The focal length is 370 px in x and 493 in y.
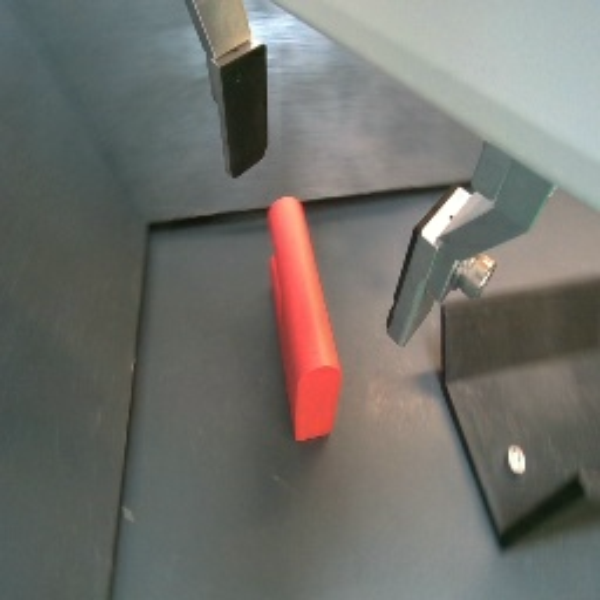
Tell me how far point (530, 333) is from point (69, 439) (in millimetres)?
287

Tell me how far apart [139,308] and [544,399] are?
0.28 meters

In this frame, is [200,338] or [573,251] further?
[573,251]

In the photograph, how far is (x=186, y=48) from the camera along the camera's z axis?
0.30 metres

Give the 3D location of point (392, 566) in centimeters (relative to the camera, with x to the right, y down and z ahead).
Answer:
(5.4, 10.7, 19.6)

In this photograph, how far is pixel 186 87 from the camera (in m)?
0.30

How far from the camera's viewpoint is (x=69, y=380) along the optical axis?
8.11 inches

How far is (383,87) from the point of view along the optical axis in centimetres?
32.5

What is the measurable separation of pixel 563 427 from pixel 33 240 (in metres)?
0.34

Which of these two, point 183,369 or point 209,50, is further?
point 183,369

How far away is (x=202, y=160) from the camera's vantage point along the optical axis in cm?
31.0

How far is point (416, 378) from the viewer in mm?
252

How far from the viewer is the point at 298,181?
0.32 m

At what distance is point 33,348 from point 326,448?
0.563 ft

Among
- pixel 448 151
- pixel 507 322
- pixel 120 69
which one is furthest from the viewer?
pixel 448 151

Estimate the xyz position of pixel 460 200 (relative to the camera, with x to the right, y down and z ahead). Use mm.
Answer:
(50, -23, 109)

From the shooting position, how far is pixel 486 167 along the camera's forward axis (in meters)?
0.09

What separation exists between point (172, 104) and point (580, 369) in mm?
341

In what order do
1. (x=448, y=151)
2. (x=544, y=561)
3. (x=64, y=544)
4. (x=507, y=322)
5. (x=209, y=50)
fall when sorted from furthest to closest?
(x=448, y=151), (x=507, y=322), (x=544, y=561), (x=64, y=544), (x=209, y=50)

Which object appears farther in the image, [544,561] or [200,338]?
[200,338]

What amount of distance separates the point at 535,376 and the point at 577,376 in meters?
0.03

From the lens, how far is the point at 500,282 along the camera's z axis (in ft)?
0.97

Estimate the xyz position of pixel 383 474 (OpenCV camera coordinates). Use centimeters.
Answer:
(5.4, 7.8, 22.0)
